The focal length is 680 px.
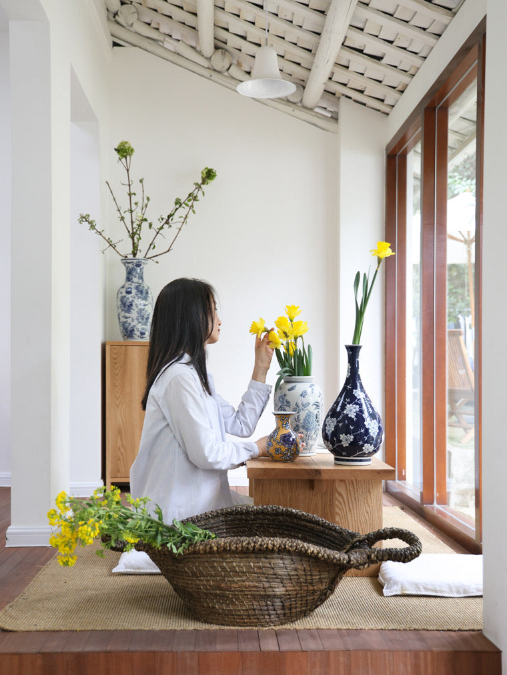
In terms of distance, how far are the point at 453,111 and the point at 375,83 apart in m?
0.90

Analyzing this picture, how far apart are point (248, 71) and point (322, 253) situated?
1.30 metres

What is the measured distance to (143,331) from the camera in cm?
412

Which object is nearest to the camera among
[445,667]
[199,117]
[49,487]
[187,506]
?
[445,667]

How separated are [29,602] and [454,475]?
1.98 meters

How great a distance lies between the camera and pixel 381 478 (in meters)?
2.15

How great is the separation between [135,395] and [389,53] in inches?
93.7

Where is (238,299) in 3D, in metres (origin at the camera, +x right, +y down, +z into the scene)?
(-0.10, -0.25, 4.57)

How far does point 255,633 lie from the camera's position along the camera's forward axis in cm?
175

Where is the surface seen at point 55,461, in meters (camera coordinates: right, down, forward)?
(-0.82, 0.51, 2.84)

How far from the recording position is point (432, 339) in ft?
11.4

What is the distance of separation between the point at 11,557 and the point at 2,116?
2.86 metres

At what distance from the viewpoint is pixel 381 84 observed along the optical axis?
4070mm

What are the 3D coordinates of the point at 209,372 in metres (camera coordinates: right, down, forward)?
(-0.15, 0.12, 2.40)

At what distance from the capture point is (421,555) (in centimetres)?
244

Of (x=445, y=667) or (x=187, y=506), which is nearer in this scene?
(x=445, y=667)

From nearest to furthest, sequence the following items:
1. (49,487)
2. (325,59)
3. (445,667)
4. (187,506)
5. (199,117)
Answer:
(445,667), (187,506), (49,487), (325,59), (199,117)

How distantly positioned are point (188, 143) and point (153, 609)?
11.0 feet

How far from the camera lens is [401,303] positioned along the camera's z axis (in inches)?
167

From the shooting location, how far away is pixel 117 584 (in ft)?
7.38

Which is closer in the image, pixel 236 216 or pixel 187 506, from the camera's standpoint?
pixel 187 506

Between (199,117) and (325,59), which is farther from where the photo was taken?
(199,117)

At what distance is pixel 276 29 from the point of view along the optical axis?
400 cm
